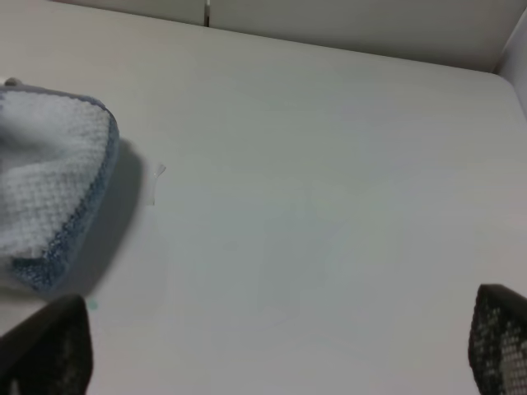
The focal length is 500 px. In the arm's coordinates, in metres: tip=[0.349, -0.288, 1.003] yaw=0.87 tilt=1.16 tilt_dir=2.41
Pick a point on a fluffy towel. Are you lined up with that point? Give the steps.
Fluffy towel: at (59, 137)
Spot straight below the gripper: below the picture
Gap right in the picture ≈ -0.148 m
Gap up in the picture ≈ 0.260 m
Picture right, in the arm's axes = (cos(yaw), sin(yaw)) = (cos(0.87), sin(0.87)) = (0.645, 0.764)
Picture up, in the arm's axes = (-sin(yaw), cos(yaw)) = (-0.764, 0.645)
Move = gap right × picture right + gap up × picture up = -0.148 × (0.645, 0.764) + 0.260 × (-0.764, 0.645) = (-0.294, 0.055) m
New position = tip + move = (0.349, -0.288) + (-0.294, 0.055) = (0.055, -0.233) m
Length of the move = √((-0.294)² + 0.055²) = 0.299 m
Lined up (within 0.02 m)? 0.299 ≥ 0.02, so no
